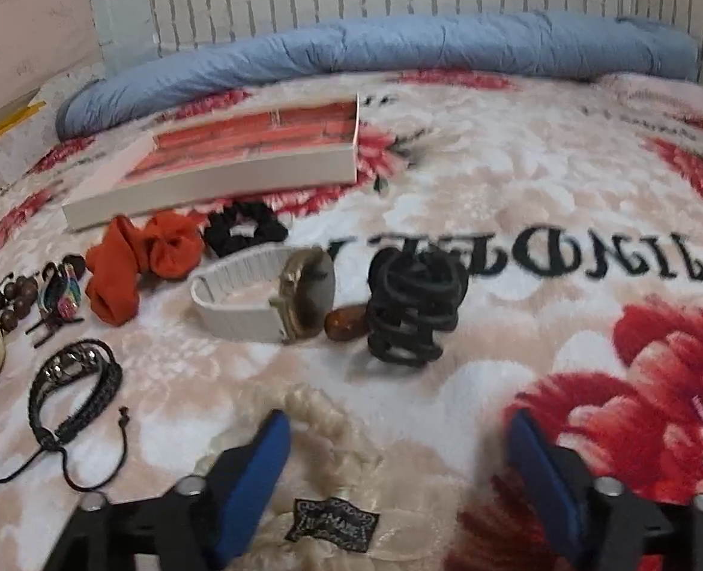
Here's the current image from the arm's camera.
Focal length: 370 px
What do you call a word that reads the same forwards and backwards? A palindrome
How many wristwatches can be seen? There is one wristwatch.
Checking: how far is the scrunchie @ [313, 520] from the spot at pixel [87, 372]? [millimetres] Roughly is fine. 157 mm
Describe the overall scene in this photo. Several accessories, including scrunchies, bracelets, a claw clip and a watch, are spread over a cream blanket with red flowers and dark lettering. A shallow white box with a reddish interior sits behind them, and a long blue padded roll lies at the back. The blue-tipped jaws of a gripper reach in from the bottom.
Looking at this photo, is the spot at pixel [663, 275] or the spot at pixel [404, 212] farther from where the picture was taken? the spot at pixel [404, 212]
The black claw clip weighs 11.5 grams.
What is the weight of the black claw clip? The black claw clip weighs 11.5 grams.
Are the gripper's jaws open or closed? The gripper's jaws are open.
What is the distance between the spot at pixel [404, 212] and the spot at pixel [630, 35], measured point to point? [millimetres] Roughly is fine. 950 mm
